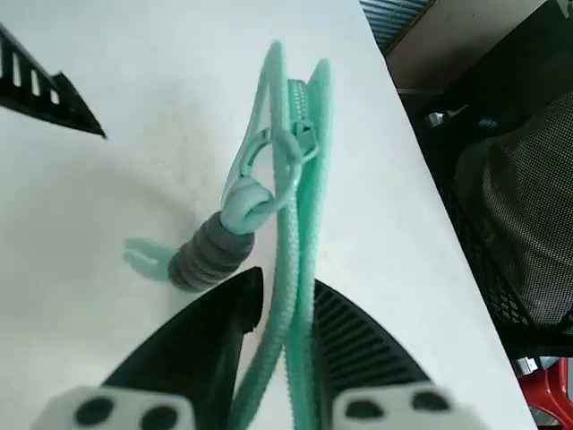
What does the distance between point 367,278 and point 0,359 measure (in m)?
0.305

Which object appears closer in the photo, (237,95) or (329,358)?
(329,358)

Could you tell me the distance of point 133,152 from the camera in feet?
1.025

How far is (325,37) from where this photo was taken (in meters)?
0.489

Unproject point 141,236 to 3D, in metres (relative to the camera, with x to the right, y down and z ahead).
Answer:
(-0.112, 0.016, 0.296)

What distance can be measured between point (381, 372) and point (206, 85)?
33.7 centimetres

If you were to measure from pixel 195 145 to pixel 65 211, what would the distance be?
0.116 metres

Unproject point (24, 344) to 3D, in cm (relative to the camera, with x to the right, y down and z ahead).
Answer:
(-15.9, 7.6, 23.8)

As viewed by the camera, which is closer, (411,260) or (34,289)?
(34,289)

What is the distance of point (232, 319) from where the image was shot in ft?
0.363

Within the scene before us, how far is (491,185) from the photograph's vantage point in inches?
27.69

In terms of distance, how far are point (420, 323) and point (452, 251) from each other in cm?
11.5

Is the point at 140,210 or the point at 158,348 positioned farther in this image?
the point at 140,210

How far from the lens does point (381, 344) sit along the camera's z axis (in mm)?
99

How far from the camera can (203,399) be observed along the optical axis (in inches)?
3.16

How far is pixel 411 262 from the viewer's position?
0.456 meters

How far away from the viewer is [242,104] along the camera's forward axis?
1.271 feet
